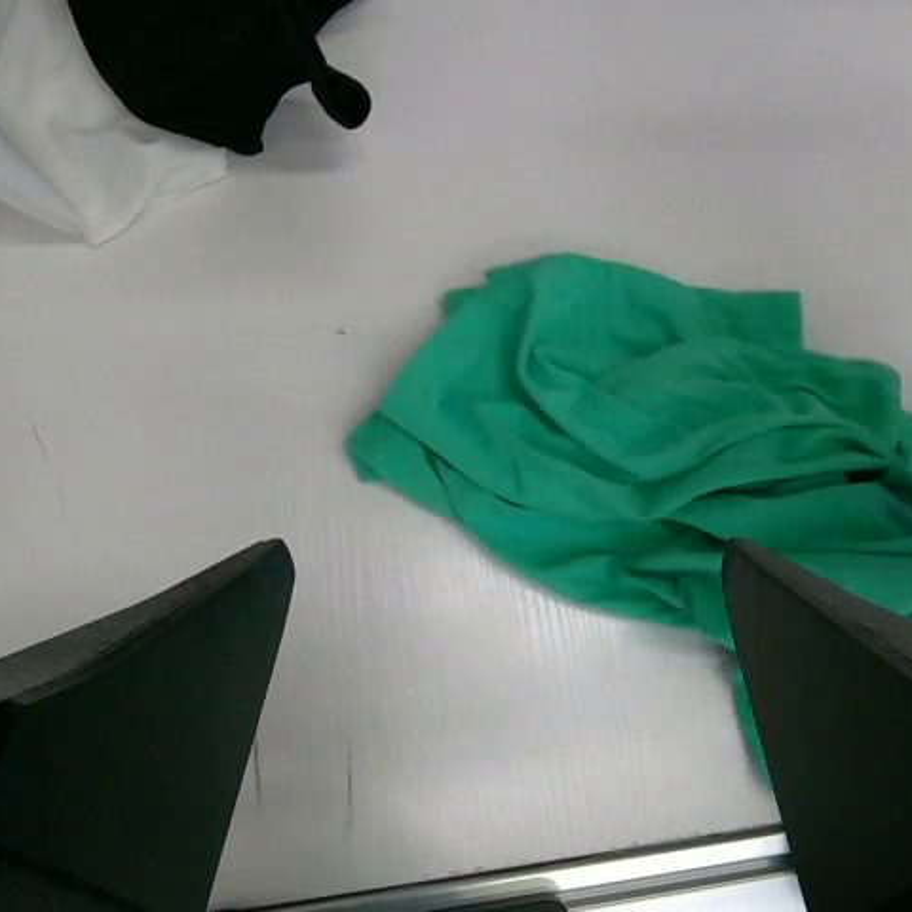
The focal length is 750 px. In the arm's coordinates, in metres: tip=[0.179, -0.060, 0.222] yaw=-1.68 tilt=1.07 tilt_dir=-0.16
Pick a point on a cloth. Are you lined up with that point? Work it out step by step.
Cloth: at (662, 437)
Where the gripper would land if it went straight down: (467, 585)
Gap right in the image ≈ 0.089 m
Gap up in the image ≈ 0.067 m
Image right, in the arm's axes = (cos(yaw), sin(yaw)) = (cos(-1.68), sin(-1.68)) = (-0.109, -0.994)
Image up, in the arm's axes = (-sin(yaw), cos(yaw)) = (0.994, -0.109)
Move = gap right × image right + gap up × image up = 0.089 × (-0.109, -0.994) + 0.067 × (0.994, -0.109) = (0.057, -0.096) m
Target = tip + move = (0.179, -0.060) + (0.057, -0.096) = (0.236, -0.156) m
Distance to move = √(0.057² + (-0.096)²) = 0.112 m
Lined up (within 0.02 m)? 0.112 ≥ 0.02, so no
